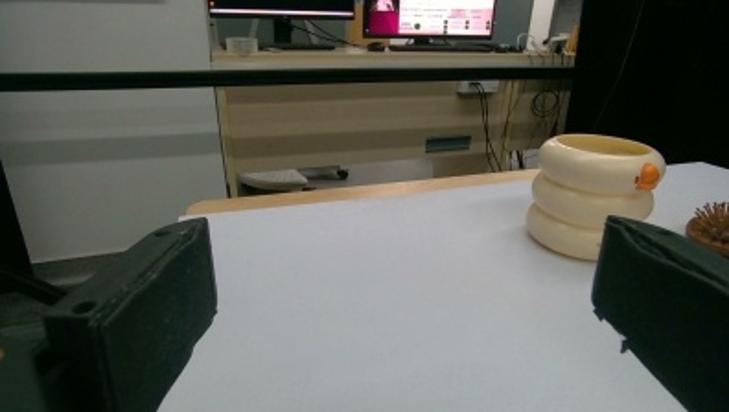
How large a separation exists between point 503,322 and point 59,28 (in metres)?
1.433

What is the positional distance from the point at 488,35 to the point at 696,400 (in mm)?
2028

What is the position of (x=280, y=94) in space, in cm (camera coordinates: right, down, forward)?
(-29.6, -39.3, 140.1)

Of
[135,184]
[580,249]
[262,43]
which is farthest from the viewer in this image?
[262,43]

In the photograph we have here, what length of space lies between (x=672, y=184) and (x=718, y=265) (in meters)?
0.631

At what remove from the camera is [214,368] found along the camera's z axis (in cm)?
23.4

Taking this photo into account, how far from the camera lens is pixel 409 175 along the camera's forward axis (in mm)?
2265

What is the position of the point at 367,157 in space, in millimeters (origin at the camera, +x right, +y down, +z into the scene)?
(10, -197, 1614)

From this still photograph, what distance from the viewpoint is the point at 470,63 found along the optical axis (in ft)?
5.123

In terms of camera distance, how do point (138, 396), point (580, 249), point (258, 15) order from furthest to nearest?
1. point (258, 15)
2. point (580, 249)
3. point (138, 396)

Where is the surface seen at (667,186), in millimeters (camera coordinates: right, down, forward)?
(422, -27, 557)

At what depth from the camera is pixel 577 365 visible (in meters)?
0.246

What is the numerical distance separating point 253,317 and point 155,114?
1223 millimetres

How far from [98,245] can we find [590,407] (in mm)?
1581

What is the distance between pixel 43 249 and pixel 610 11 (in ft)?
6.853

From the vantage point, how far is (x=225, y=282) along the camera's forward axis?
31.8 cm

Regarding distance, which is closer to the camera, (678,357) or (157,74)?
(678,357)

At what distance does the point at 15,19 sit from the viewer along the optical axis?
1.100m

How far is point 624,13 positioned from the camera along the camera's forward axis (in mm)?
1334

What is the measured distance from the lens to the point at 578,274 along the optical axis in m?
0.343

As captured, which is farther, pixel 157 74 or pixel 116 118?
pixel 116 118

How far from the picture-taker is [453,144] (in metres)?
1.696

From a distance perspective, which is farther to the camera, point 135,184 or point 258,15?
point 258,15
